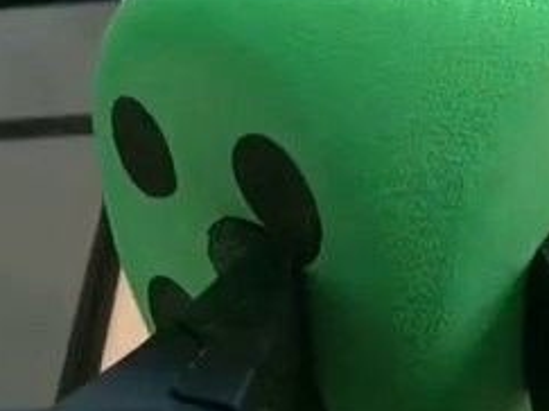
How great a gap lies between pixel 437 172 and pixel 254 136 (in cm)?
2.5

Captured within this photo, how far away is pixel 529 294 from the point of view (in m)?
0.090

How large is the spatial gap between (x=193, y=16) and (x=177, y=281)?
47 mm

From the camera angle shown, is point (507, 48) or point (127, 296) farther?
point (127, 296)

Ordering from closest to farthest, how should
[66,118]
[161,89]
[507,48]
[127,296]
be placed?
[507,48]
[161,89]
[127,296]
[66,118]

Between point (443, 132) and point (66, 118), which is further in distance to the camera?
point (66, 118)

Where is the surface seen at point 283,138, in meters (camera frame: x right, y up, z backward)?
(0.001, 0.008, -0.091)

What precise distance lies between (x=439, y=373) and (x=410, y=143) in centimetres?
2.9

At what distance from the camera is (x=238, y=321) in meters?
0.076

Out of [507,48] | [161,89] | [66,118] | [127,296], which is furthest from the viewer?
[66,118]

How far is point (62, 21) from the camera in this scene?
85.80 inches

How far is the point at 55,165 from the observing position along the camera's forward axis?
1.825 m

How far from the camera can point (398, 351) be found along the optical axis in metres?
0.090

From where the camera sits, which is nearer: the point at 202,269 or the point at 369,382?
the point at 369,382

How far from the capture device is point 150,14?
10.8 centimetres

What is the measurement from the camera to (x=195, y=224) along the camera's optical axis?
0.116 meters

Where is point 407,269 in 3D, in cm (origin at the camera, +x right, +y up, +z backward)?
(1.6, -0.7, -8.6)

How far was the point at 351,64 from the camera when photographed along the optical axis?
3.32 inches

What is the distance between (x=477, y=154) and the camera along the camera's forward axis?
83mm

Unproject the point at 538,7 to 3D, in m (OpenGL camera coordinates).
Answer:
(0.032, 0.024, -0.084)

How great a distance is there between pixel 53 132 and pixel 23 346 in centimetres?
59.3
